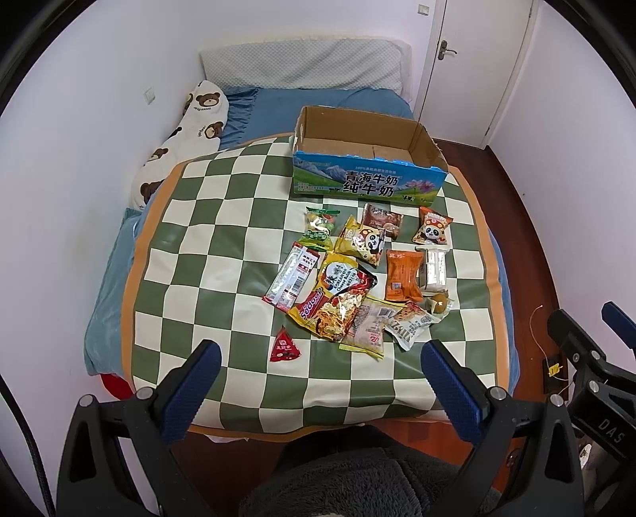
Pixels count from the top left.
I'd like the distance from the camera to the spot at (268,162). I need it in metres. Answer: 0.422 metres
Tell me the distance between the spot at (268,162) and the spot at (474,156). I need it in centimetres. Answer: 218.0 centimetres
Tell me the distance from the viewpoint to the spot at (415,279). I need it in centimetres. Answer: 31.9 centimetres
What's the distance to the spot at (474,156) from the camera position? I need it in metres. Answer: 1.736 metres
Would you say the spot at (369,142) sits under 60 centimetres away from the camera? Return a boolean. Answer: True
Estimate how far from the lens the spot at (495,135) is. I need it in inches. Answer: 62.8 inches
